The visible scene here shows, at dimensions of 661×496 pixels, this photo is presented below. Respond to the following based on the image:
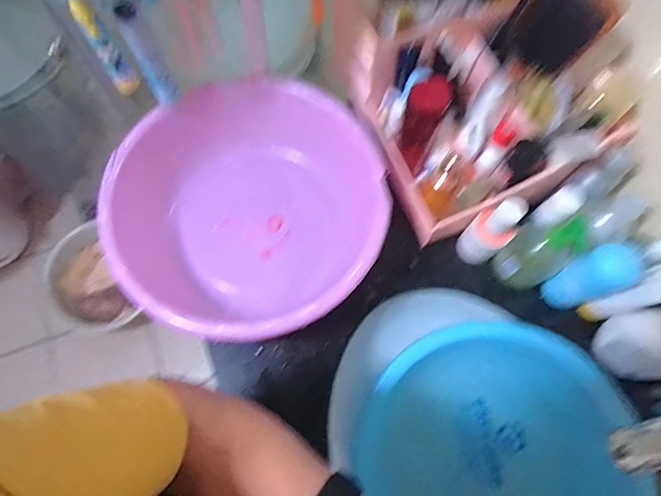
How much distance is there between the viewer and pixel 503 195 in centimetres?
50.4

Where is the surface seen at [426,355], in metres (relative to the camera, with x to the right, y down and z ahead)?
(0.131, 0.146, 0.566)

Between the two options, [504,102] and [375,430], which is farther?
[375,430]

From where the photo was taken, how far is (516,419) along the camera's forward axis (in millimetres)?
580

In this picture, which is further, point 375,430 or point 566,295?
point 375,430

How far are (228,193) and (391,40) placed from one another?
30.3 cm

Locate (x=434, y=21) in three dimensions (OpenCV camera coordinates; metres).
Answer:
(0.124, -0.271, 0.499)

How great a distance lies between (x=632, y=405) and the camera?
50.9 cm

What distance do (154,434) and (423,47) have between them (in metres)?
0.50

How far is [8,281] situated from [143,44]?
4.720 ft

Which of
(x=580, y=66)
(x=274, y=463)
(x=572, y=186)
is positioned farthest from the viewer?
(x=572, y=186)

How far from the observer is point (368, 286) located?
22.16 inches

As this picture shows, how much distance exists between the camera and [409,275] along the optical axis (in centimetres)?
58.0

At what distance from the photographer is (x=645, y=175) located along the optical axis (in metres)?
0.48

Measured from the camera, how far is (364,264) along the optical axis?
1.523 feet

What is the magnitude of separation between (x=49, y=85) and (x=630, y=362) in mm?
1565

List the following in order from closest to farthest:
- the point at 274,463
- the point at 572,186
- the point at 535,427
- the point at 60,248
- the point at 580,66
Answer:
the point at 274,463, the point at 580,66, the point at 572,186, the point at 535,427, the point at 60,248

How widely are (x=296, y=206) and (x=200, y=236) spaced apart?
144mm

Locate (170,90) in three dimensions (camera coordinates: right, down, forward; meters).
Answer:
(-0.192, -0.189, 0.500)

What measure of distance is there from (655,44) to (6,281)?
5.998 feet

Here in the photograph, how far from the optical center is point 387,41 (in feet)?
1.68

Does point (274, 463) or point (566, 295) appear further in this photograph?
point (566, 295)

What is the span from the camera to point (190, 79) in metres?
0.50
